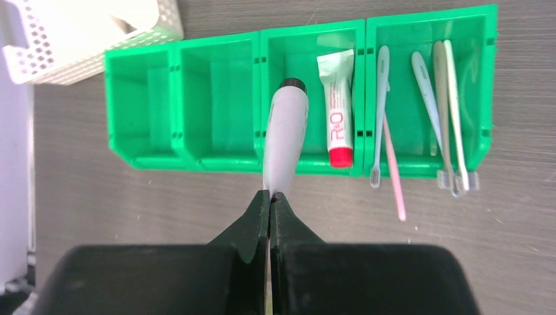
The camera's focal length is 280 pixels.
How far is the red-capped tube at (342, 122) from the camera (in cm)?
36.4
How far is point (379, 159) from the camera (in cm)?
33.6
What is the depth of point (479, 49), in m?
0.29
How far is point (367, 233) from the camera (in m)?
0.40
